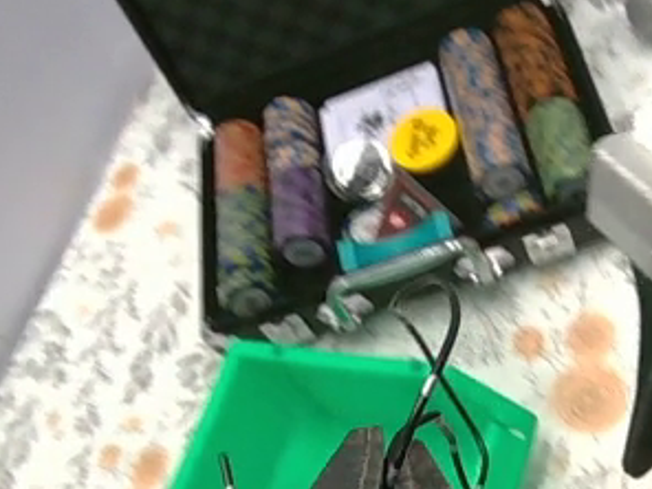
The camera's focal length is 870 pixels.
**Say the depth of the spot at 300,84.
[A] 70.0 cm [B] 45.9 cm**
[A] 70.0 cm

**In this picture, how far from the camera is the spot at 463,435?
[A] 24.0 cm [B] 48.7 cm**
[B] 48.7 cm

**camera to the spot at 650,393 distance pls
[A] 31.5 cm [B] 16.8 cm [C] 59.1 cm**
[A] 31.5 cm

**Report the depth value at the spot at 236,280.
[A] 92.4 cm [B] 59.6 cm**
[B] 59.6 cm

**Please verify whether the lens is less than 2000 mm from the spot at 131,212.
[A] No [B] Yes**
[B] Yes

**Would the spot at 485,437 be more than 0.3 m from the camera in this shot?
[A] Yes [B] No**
[A] Yes

